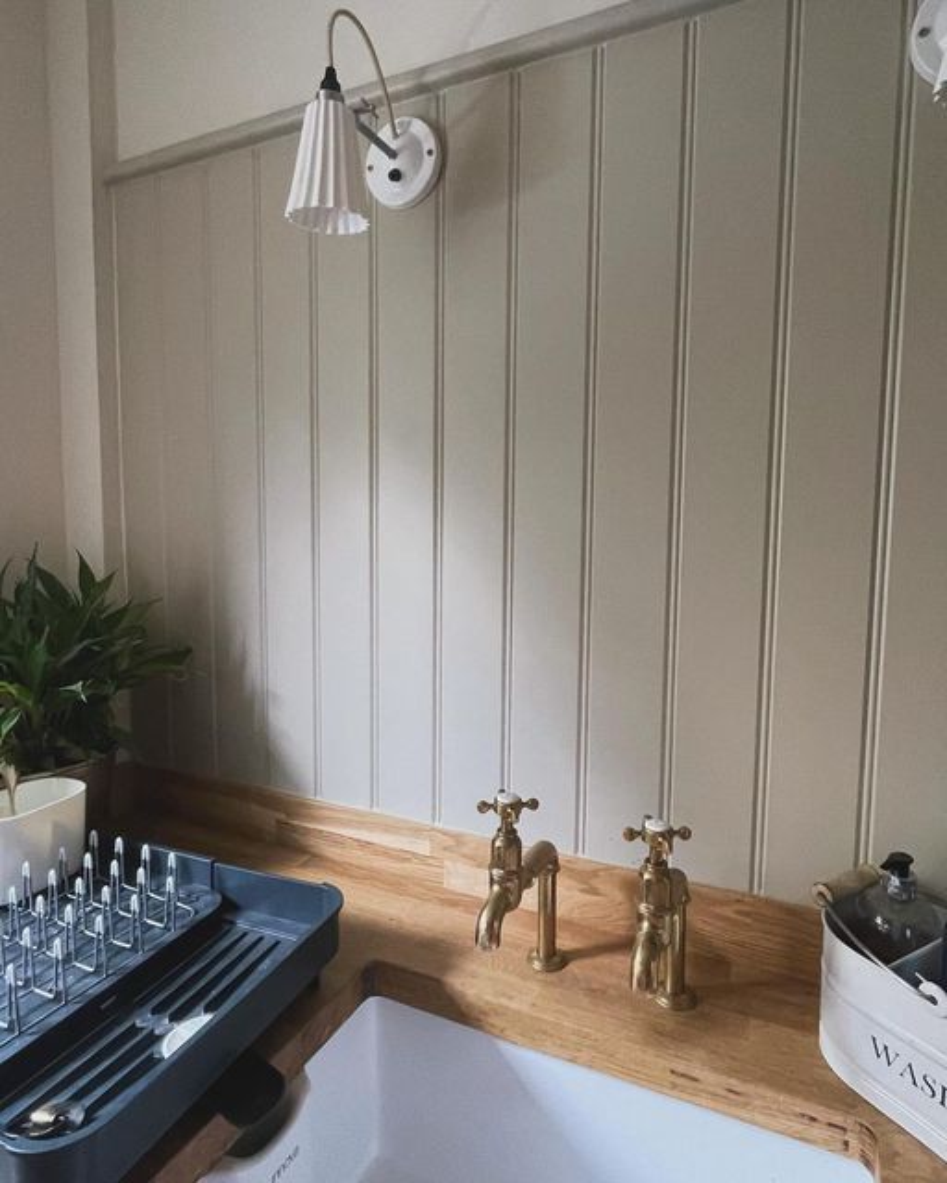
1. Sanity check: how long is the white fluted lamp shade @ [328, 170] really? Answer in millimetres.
147 millimetres.
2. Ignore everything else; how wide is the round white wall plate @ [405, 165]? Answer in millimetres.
107 millimetres.
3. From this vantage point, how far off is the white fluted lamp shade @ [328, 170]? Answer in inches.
39.2 inches.
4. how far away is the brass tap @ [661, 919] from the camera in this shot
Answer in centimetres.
96.1 centimetres.
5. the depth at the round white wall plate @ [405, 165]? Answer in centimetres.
112.1 centimetres.
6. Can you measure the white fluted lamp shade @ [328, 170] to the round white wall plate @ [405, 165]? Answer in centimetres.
15.5 centimetres.
